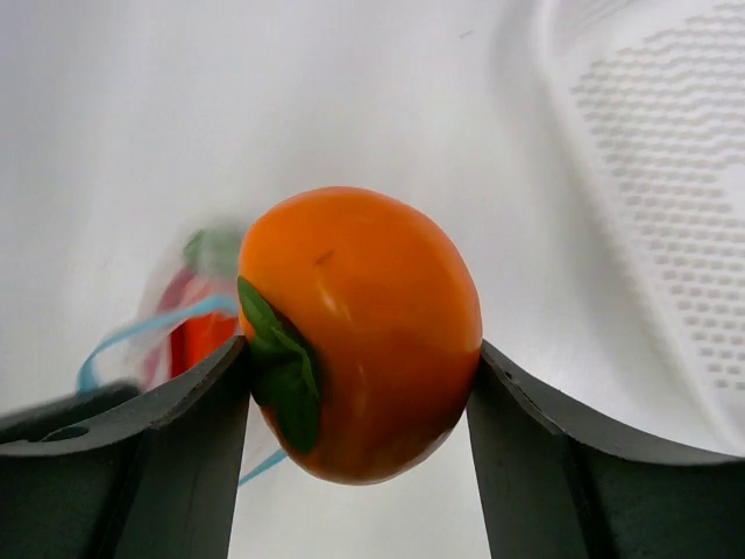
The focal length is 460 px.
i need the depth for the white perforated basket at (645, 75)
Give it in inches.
approximately 13.3 in
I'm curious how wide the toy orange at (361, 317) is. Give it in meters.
approximately 0.061 m
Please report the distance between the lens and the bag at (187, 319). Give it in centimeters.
approximately 37.9 cm
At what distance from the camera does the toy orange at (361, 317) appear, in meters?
approximately 0.101 m
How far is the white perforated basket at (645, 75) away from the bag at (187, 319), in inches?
approximately 16.0 in
